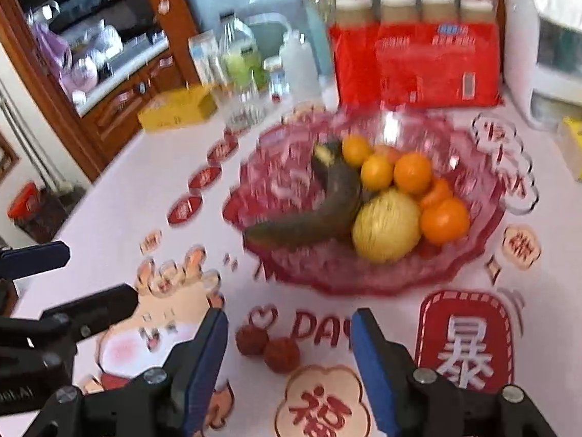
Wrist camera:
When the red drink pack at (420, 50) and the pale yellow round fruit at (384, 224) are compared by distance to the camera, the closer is the pale yellow round fruit.
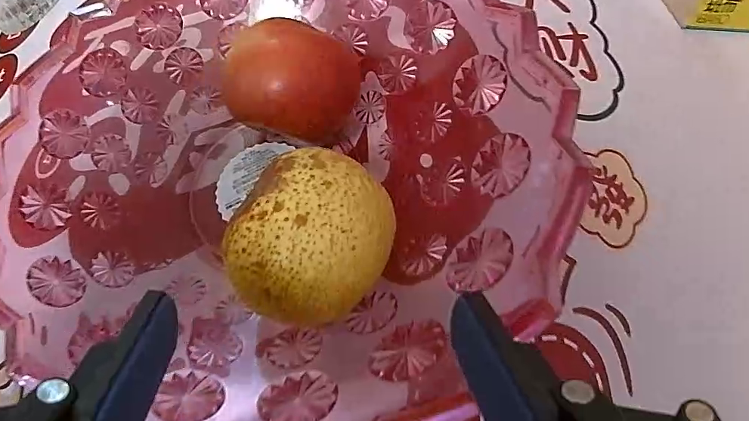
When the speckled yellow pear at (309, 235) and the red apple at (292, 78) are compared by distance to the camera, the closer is the speckled yellow pear.
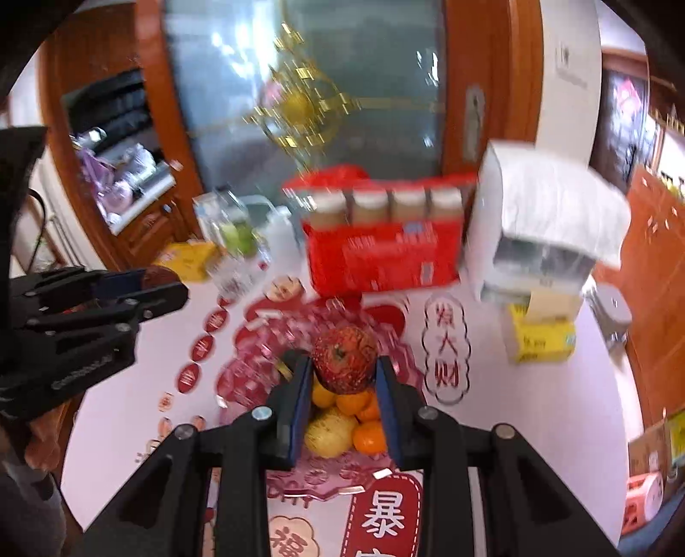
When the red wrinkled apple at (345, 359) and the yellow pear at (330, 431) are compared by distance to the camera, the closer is the red wrinkled apple.
